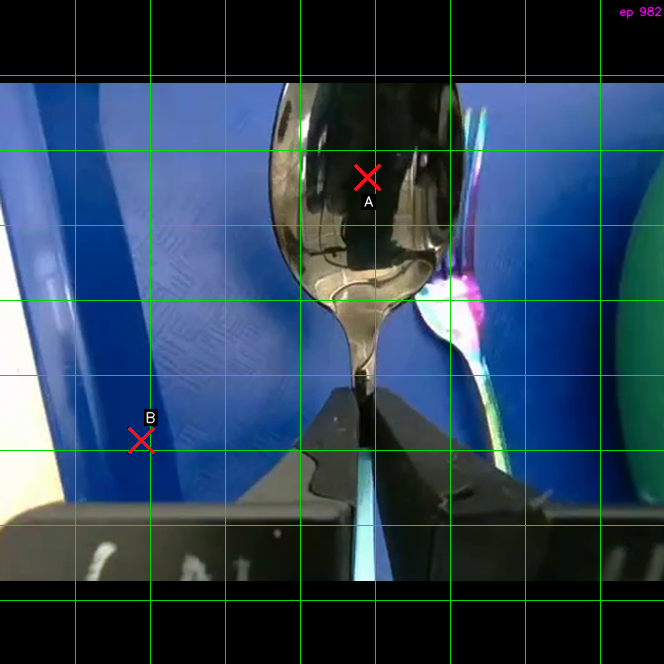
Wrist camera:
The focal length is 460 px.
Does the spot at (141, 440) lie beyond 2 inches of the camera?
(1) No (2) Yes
2
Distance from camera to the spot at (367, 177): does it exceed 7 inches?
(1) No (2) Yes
1
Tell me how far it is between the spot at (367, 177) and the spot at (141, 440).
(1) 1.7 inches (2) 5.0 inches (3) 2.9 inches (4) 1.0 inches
3
